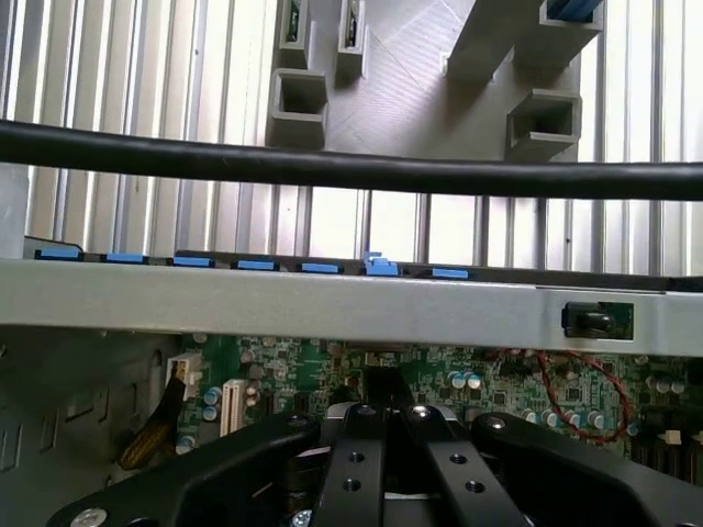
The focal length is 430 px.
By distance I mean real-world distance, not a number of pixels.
Q1. Distance from the spot at pixel x=313, y=407 to the spot at pixel x=314, y=129?
A1. roughly 16.7 cm

Q2. What's the as-the-crow-flies distance from the spot at pixel x=203, y=137 to the spot at pixel x=490, y=148?
A2. roughly 19.2 cm

Q3. Now determine: the spot at pixel x=642, y=91 or the spot at pixel x=313, y=407, which is farther from the camera?
A3. the spot at pixel x=642, y=91

Q4. Depth estimate for the spot at pixel x=203, y=137, please.
A4. roughly 28.7 cm

Q5. For the spot at pixel x=448, y=455 and the spot at pixel x=78, y=123, whose distance to the camera is larger?
A5. the spot at pixel x=78, y=123

